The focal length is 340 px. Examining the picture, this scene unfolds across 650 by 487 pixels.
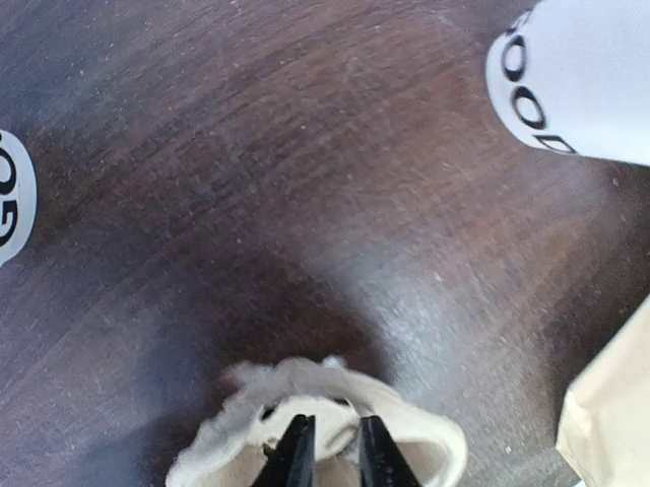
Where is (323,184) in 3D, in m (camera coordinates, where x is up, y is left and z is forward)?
(0.026, 0.004, 0.126)

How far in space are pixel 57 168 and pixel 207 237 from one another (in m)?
0.074

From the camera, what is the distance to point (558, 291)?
158mm

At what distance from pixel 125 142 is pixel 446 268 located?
14.1cm

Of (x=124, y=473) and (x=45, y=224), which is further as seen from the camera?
(x=124, y=473)

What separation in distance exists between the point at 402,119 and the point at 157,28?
0.105m

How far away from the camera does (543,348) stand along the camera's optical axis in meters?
0.165

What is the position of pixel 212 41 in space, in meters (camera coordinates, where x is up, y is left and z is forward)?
(0.081, 0.046, 0.107)

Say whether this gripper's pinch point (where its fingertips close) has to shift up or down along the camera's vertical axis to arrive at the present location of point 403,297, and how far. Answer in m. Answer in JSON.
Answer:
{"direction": "up", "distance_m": 0.034}

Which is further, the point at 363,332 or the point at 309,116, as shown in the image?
the point at 363,332

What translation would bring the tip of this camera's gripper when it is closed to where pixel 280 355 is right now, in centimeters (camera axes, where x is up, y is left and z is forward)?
(1.0, 2.3, 4.5)

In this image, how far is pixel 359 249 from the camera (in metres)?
0.134

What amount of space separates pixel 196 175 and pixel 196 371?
3.22 inches

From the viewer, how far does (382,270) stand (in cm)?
13.7

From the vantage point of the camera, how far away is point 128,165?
11.1cm

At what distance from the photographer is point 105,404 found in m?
0.129

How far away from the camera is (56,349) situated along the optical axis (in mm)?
119

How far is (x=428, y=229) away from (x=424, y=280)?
0.022m

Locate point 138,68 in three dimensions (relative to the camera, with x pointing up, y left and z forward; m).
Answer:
(0.071, 0.075, 0.104)

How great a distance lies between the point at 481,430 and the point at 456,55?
197 millimetres

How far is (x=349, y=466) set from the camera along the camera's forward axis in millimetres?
145

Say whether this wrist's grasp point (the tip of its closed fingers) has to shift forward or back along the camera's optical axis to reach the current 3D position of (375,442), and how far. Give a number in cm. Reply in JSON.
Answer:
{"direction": "back", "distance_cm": 1.8}

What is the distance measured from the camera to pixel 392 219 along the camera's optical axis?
133 mm

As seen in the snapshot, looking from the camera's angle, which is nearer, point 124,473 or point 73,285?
point 73,285

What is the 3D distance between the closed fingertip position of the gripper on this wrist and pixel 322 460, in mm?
76
